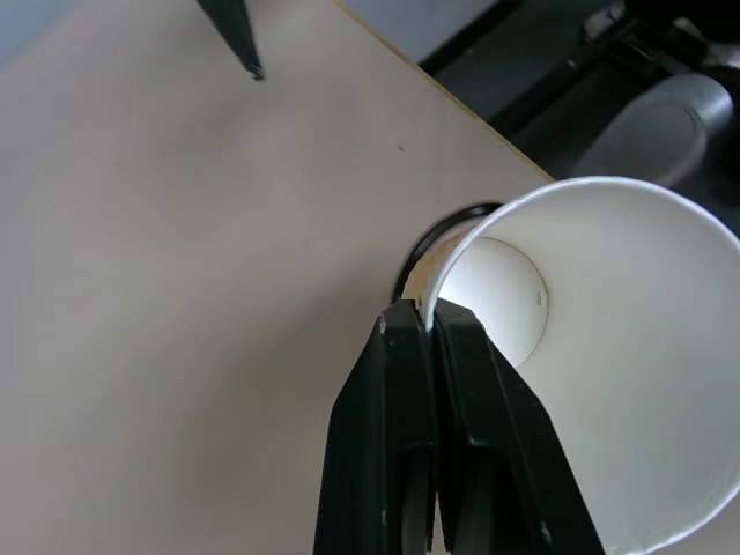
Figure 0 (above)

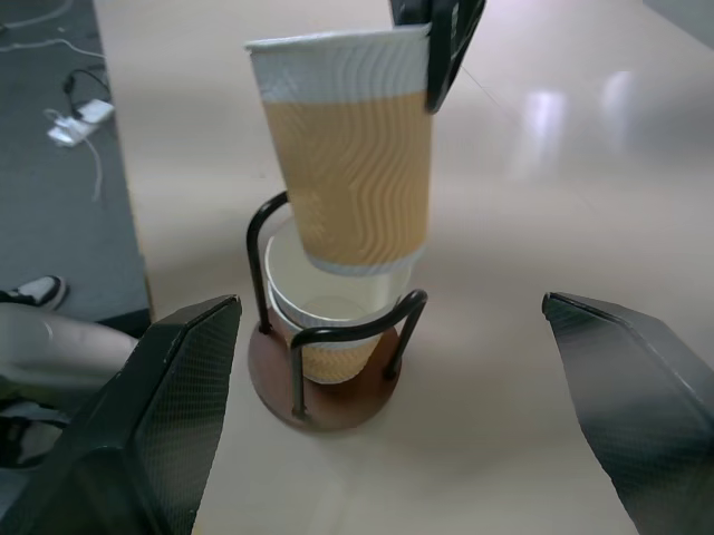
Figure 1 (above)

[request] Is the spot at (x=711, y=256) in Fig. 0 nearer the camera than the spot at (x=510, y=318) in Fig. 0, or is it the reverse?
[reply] The spot at (x=711, y=256) in Fig. 0
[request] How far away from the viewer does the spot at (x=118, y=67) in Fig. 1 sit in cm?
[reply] 47.9 cm
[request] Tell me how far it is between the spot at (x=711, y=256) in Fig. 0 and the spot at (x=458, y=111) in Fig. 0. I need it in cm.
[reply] 27.0 cm
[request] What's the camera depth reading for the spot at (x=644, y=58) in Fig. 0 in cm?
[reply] 84.0 cm
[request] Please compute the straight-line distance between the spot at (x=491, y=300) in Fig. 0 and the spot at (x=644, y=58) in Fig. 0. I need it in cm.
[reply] 92.8 cm
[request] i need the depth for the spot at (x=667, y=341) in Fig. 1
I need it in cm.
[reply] 7.1 cm
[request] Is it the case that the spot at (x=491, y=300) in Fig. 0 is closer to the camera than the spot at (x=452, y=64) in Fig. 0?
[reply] Yes
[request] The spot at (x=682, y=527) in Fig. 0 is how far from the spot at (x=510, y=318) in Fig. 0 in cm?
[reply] 8.3 cm
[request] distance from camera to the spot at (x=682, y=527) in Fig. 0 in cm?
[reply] 8.5 cm
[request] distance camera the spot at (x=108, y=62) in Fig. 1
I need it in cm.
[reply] 48.1 cm
